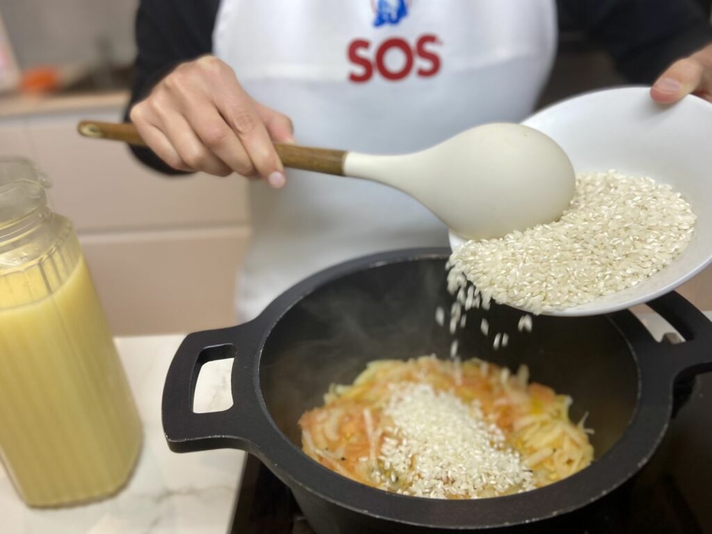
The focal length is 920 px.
Between the pot handle at [184, 384] and point [411, 138], how much farther out is the latter?
10.8 in
Find which of the wooden handle at [284, 152] and point [471, 18] lies farther from the camera.
Point [471, 18]
Let me know the depth of the wooden-handled ladle.
22.3 in
Along the viewing direction, how far away is point [647, 139]?
22.4 in
Give the 3D distance separating the pot handle at [184, 384] and the wooden handle at [284, 152].
6.5 in
From this vantage point, how far off is point [242, 156]?
22.5 in
